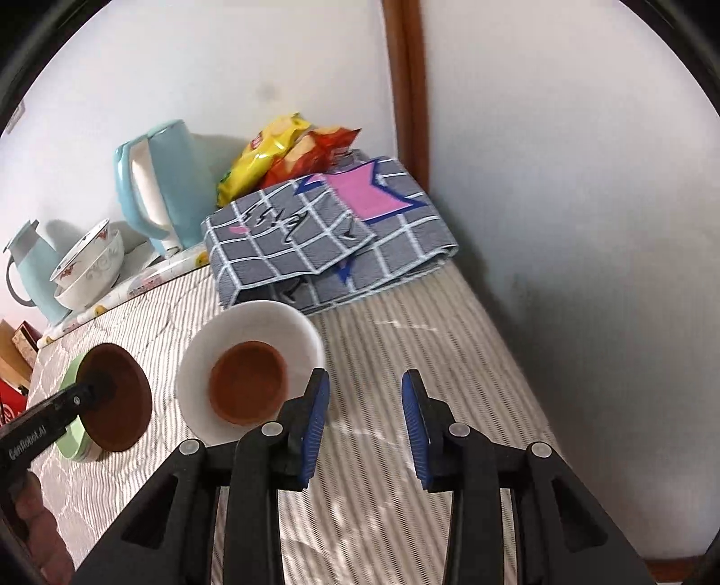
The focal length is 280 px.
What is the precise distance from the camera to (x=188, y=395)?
172 millimetres

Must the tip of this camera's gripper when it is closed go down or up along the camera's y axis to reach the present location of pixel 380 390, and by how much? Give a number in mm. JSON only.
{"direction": "down", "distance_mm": 32}

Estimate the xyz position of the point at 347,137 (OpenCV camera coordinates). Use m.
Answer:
(-0.025, -0.237, 0.336)

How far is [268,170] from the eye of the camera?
0.36 meters

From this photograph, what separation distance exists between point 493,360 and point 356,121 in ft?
1.57

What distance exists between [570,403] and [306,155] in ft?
1.56

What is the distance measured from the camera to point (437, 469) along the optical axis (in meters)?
0.07

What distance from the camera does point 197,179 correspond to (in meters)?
0.32

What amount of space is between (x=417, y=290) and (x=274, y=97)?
416 mm

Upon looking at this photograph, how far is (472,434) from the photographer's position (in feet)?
0.24

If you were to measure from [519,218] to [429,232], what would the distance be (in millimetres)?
149

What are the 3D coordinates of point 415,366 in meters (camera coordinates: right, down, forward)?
(0.043, 0.052, 0.231)

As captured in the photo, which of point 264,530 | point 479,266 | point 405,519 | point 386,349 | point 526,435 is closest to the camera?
point 264,530

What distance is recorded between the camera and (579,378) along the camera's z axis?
264 mm

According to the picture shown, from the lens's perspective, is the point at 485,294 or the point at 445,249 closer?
the point at 445,249

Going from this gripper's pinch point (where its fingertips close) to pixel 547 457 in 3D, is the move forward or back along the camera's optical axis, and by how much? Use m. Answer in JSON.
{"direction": "back", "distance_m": 0.070}

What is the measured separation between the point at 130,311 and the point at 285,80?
1.503ft

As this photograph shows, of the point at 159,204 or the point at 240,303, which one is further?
the point at 159,204

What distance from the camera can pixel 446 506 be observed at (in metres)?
0.16

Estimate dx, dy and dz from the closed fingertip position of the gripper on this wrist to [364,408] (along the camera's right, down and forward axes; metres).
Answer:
(-0.002, 0.046, 0.083)

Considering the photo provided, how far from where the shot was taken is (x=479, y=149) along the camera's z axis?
1.082ft

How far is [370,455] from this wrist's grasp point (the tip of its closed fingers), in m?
0.10

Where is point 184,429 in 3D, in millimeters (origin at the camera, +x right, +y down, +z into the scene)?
(-173, 118, 205)

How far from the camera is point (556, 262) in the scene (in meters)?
0.27

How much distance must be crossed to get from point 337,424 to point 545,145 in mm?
343

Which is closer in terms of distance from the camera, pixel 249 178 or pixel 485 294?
pixel 249 178

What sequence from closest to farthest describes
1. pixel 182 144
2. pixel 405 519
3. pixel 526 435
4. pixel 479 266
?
pixel 405 519 < pixel 526 435 < pixel 182 144 < pixel 479 266
